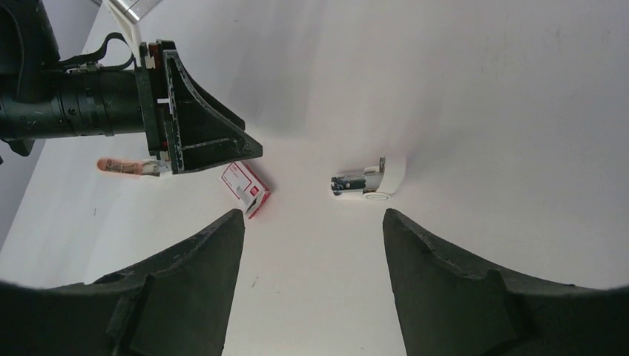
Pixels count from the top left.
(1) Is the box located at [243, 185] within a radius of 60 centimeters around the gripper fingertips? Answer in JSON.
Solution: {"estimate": true}
